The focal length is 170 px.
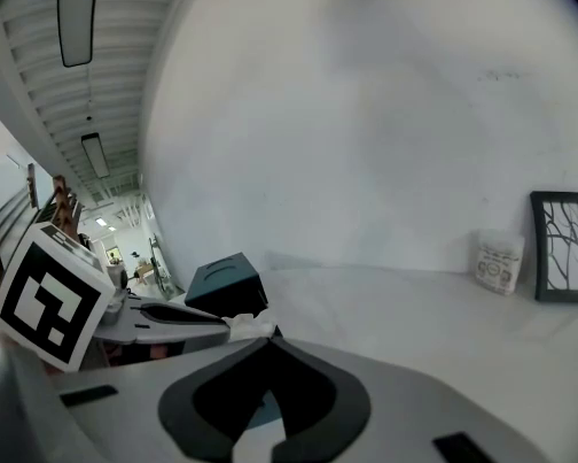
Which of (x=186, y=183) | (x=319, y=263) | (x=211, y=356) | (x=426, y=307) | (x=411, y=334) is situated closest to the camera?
(x=211, y=356)

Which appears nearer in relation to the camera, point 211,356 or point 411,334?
point 211,356

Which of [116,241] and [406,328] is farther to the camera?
[116,241]

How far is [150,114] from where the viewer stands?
43.31 inches

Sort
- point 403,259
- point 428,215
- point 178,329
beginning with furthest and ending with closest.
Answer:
point 403,259 > point 428,215 > point 178,329

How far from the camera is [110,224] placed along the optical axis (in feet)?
8.714

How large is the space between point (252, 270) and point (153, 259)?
3.430 metres

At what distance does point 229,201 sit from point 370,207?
511 mm

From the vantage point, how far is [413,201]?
28.0 cm

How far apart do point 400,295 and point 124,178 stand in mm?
3871

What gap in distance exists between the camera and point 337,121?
321 mm

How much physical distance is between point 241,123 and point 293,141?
0.213 m

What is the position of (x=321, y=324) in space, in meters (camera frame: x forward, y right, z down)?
(0.245, 0.053, 0.142)

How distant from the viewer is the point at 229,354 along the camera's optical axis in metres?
0.072

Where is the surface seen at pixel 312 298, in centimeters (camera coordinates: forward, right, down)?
(32.1, 4.7, 12.8)

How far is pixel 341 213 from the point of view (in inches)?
14.95

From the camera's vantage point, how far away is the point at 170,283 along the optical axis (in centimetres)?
288.6

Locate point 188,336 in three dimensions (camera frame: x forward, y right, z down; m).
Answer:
(0.112, -0.081, 0.085)

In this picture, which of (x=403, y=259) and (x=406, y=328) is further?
(x=403, y=259)

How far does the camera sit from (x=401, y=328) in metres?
0.194

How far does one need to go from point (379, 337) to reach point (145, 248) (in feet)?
14.196

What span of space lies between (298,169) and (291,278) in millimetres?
268

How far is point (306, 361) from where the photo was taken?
7.0cm
